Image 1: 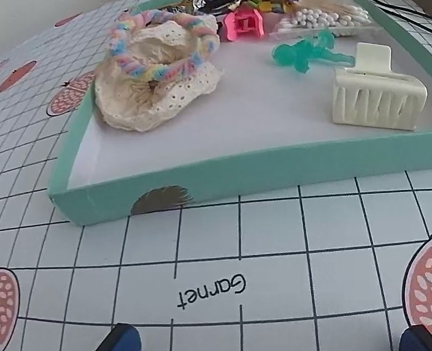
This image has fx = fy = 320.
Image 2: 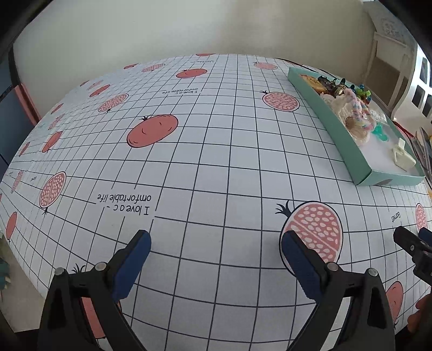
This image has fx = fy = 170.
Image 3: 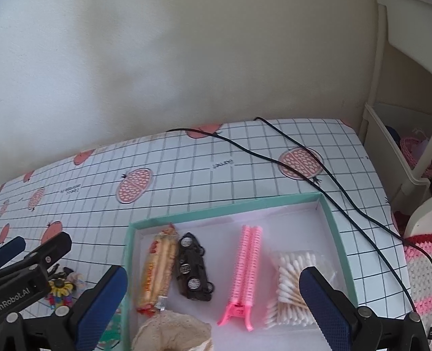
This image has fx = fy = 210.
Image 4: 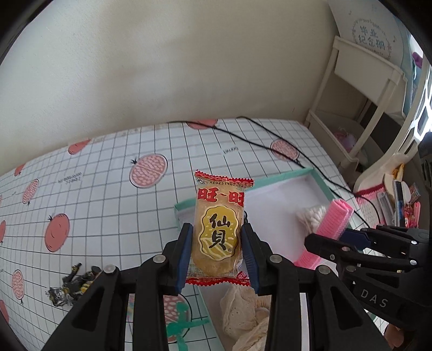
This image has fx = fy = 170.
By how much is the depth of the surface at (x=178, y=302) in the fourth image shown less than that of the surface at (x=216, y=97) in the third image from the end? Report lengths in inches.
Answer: 3.3
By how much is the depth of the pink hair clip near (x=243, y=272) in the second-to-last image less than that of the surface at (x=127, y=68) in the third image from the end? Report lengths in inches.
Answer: 10.2
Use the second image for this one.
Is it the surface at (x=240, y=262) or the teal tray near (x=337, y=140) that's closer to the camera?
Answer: surface at (x=240, y=262)
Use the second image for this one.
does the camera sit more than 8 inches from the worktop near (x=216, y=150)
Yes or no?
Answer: no
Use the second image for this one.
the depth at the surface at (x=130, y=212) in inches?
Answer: 5.2
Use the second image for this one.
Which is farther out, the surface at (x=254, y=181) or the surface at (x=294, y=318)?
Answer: surface at (x=254, y=181)
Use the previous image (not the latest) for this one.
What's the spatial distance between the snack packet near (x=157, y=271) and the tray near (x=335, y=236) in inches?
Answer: 7.2
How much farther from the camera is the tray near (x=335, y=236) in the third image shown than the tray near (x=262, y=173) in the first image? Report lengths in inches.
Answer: 1.6
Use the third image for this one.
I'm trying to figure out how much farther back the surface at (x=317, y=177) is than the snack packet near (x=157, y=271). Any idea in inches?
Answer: 3.1
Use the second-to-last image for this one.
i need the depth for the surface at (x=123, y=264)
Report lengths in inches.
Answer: 9.0
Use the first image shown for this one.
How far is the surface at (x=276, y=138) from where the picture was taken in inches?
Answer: 6.8
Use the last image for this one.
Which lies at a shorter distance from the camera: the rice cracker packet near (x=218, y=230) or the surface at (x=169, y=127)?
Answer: rice cracker packet near (x=218, y=230)
